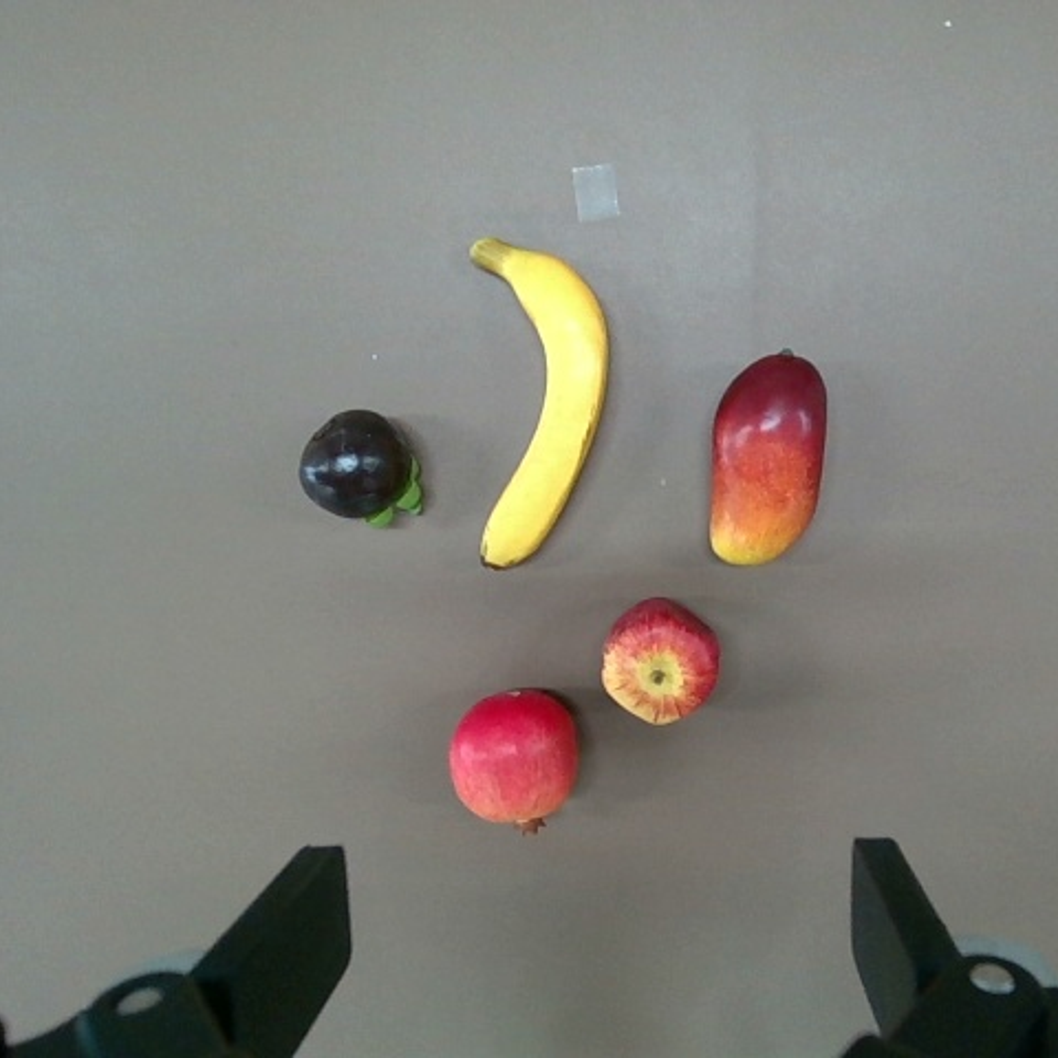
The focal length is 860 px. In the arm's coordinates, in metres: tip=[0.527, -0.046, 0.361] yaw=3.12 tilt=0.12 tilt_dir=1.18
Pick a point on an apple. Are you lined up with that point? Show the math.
Apple: pixel (660, 649)
Spot straight below the gripper: (667, 522)
Gap right in the image ~ -0.004 m
Gap up in the image ~ -0.062 m
Image right, in the arm's axes = (cos(yaw), sin(yaw)) = (cos(3.12), sin(3.12)) = (-1.000, 0.022)
Image up, in the arm's axes = (-sin(yaw), cos(yaw)) = (-0.022, -1.000)
Move = gap right * image right + gap up * image up = -0.004 * (-1.000, 0.022) + (-0.062) * (-0.022, -1.000) = (0.005, 0.062) m
New position = tip + move = (0.527, -0.046) + (0.005, 0.062) = (0.532, 0.016) m
Distance to move = sqrt(0.005**2 + 0.062**2) = 0.062 m
Lined up (within 0.02 m)? 0.062 >= 0.02, so no
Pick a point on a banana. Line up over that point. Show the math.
Banana: pixel (556, 298)
Spot straight below the gripper: (667, 522)
Gap right in the image ~ -0.059 m
Gap up in the image ~ 0.132 m
Image right, in the arm's axes = (cos(yaw), sin(yaw)) = (cos(3.12), sin(3.12)) = (-1.000, 0.022)
Image up, in the arm's axes = (-sin(yaw), cos(yaw)) = (-0.022, -1.000)
Move = gap right * image right + gap up * image up = -0.059 * (-1.000, 0.022) + 0.132 * (-0.022, -1.000) = (0.056, -0.133) m
New position = tip + move = (0.527, -0.046) + (0.056, -0.133) = (0.583, -0.179) m
Distance to move = sqrt(0.056**2 + (-0.133)**2) = 0.144 m
Lined up before the move (within 0.02 m)? 0.144 >= 0.02, so no
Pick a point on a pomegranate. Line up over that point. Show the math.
Pomegranate: pixel (512, 754)
Spot straight below the gripper: (667, 522)
Gap right in the image ~ -0.089 m
Gap up in the image ~ -0.124 m
Image right, in the arm's axes = (cos(yaw), sin(yaw)) = (cos(3.12), sin(3.12)) = (-1.000, 0.022)
Image up, in the arm's axes = (-sin(yaw), cos(yaw)) = (-0.022, -1.000)
Move = gap right * image right + gap up * image up = -0.089 * (-1.000, 0.022) + (-0.124) * (-0.022, -1.000) = (0.092, 0.122) m
New position = tip + move = (0.527, -0.046) + (0.092, 0.122) = (0.619, 0.076) m
Distance to move = sqrt(0.092**2 + 0.122**2) = 0.153 m
Lined up before the move (within 0.02 m)? 0.153 >= 0.02, so no
